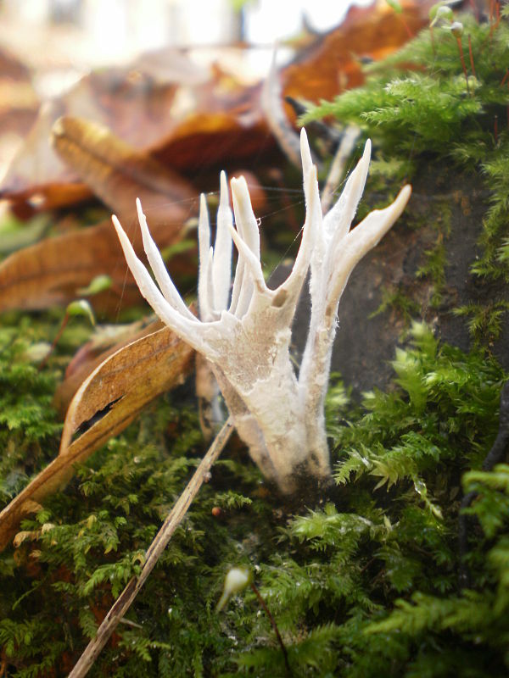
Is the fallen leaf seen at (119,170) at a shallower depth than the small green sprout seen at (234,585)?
no

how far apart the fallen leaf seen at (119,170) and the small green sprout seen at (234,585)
It comes to 0.087 metres.

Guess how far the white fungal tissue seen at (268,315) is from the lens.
0.074 metres from the camera.

